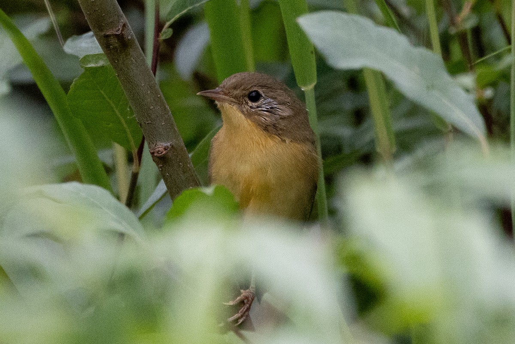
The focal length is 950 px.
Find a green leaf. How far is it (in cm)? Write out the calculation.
Pixel: (394, 64)
Endpoints: (309, 14), (483, 122)
Apparent span = sqrt((483 - 309)**2 + (122 - 14)**2) = 205 px
Real span ~ 6.8 cm
Distance from the camera = focal length * real span / apparent span = 950 * 6.8 / 205 = 31.5 cm
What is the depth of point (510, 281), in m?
0.296
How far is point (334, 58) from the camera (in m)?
0.309
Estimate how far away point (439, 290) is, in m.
0.296
